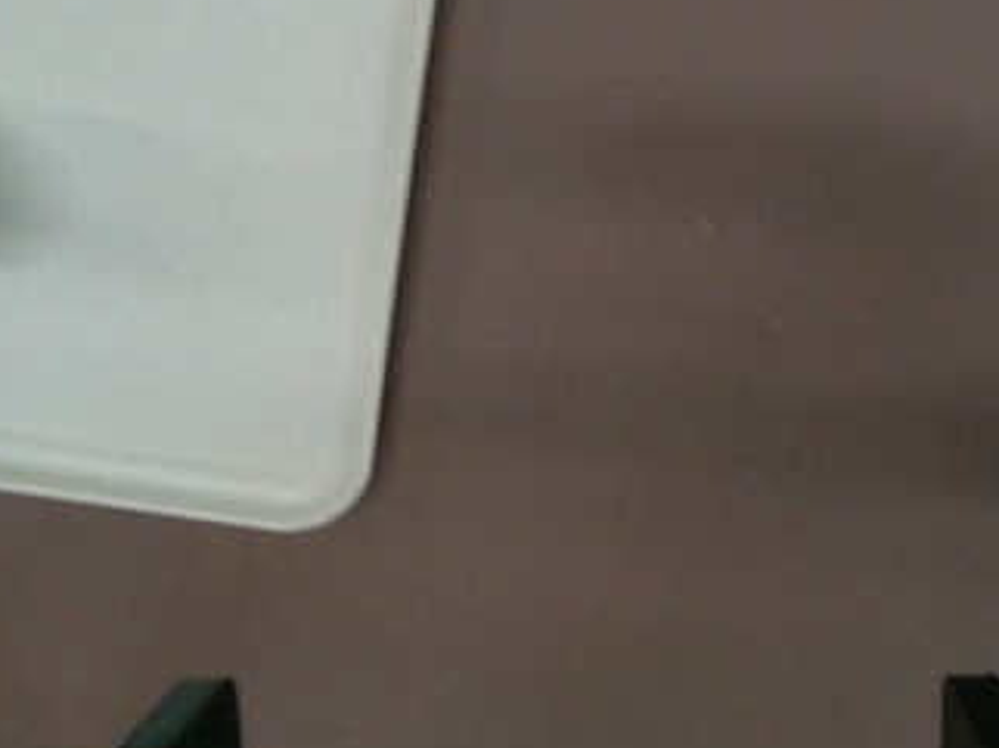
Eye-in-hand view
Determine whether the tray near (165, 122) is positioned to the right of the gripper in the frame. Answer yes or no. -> no
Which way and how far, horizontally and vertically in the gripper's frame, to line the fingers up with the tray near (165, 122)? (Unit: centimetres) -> left 16.7, up 7.2
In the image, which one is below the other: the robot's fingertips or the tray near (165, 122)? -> the robot's fingertips
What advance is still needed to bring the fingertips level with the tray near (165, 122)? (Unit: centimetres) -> 26.8
